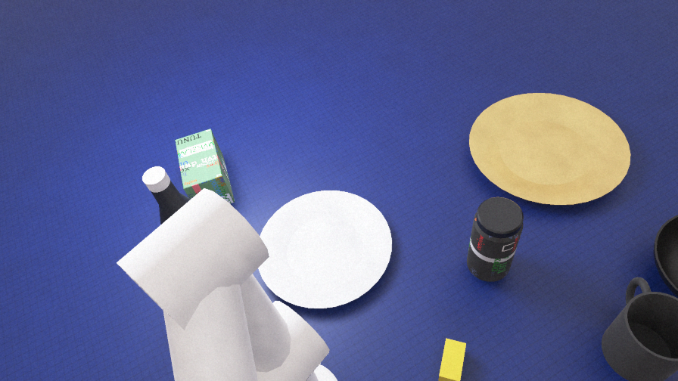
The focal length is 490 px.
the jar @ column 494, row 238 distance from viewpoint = 64.3 cm
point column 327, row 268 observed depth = 77.8 cm
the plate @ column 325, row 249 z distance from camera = 80.1 cm
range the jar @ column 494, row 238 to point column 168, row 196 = 43.7 cm
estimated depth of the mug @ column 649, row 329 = 66.2 cm
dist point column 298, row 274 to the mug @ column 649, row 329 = 50.3 cm
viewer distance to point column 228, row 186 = 86.6 cm
